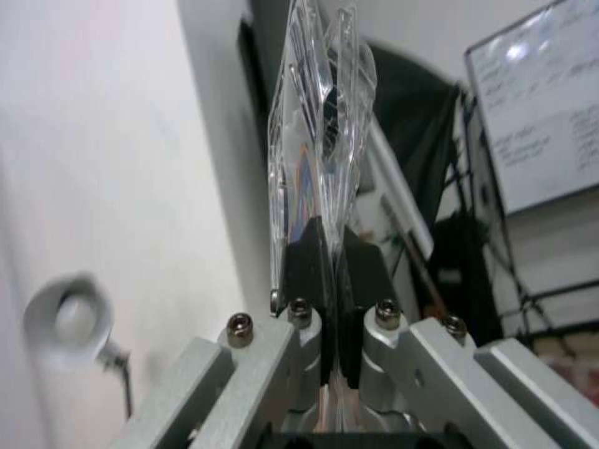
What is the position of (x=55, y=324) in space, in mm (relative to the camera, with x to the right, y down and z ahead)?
(-423, 127, 519)

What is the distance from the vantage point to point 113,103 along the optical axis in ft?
2.746

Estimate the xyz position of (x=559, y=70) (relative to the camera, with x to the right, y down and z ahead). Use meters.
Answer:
(1.621, -0.738, 1.878)

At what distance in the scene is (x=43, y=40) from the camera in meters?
0.864

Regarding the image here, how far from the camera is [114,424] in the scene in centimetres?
92.7

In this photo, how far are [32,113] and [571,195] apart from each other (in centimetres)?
280.7

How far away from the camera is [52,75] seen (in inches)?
34.05

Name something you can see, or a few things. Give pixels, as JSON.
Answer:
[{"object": "takeout container", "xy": [317, 143]}]

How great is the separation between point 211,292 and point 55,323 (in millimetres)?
302

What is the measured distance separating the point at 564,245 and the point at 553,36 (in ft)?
3.546

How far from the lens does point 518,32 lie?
1.943m

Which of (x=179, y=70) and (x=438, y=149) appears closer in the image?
(x=179, y=70)

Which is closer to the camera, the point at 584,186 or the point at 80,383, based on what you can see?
the point at 80,383

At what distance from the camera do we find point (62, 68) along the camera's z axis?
859 millimetres

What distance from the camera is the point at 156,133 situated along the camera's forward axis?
30.41 inches

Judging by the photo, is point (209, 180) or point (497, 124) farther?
point (497, 124)

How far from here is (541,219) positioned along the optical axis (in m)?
2.180

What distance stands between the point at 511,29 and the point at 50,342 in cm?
255.6
